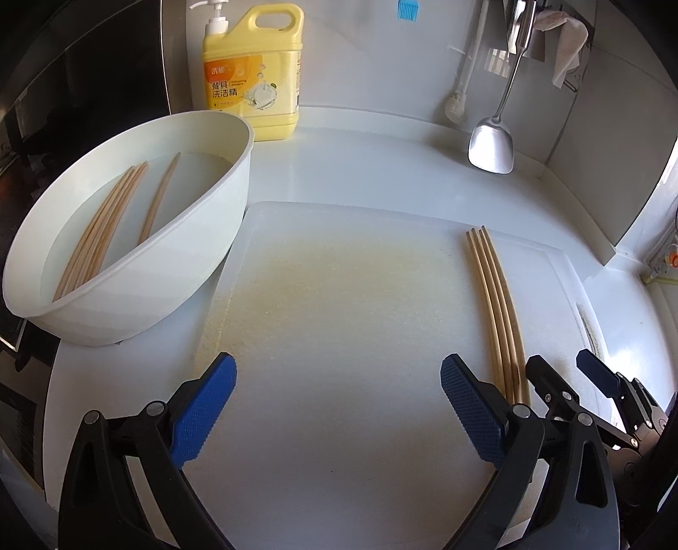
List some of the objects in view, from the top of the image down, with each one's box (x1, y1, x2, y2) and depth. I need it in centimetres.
- metal spatula: [468, 0, 536, 174], 32.9 cm
- wooden chopstick: [138, 152, 181, 245], 19.0 cm
- white cutting board: [183, 203, 609, 550], 12.3 cm
- wooden chopstick: [466, 232, 506, 397], 14.3 cm
- blue plastic brush: [168, 352, 236, 469], 6.9 cm

